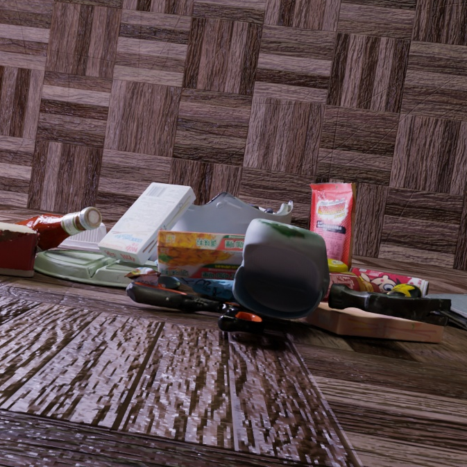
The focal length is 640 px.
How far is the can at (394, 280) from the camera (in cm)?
114.0
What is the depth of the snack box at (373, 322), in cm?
79.1
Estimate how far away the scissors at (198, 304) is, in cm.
74.4
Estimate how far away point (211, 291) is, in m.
0.80
